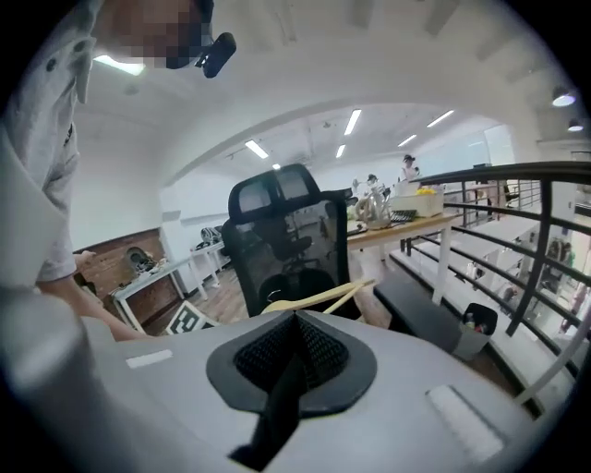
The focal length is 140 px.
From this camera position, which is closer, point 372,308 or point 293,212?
point 293,212

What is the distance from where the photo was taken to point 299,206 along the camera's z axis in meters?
0.527

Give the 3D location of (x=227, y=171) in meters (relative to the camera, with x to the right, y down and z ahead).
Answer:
(-2.274, -2.319, 4.139)

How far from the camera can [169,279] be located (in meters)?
2.025

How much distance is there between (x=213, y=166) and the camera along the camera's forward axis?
3.514 m

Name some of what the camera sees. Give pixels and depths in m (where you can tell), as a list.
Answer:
- desk [416,226]: 0.638 m
- hanger [319,300]

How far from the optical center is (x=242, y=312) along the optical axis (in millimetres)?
1550

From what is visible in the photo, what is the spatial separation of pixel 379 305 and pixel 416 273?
590mm

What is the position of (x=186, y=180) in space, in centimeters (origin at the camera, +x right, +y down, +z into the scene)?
(-250.9, -138.8, 261.2)

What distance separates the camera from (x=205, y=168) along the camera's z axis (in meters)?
3.189

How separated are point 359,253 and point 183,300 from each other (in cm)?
335.4

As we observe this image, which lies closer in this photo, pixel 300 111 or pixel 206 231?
pixel 300 111

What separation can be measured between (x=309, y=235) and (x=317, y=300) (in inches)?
10.81

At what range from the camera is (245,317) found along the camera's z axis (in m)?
1.460

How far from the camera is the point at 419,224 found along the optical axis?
633mm

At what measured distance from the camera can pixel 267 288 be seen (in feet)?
1.801

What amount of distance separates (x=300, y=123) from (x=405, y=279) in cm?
429.8

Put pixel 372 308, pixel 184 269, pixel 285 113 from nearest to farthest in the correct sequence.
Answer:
pixel 372 308 < pixel 285 113 < pixel 184 269
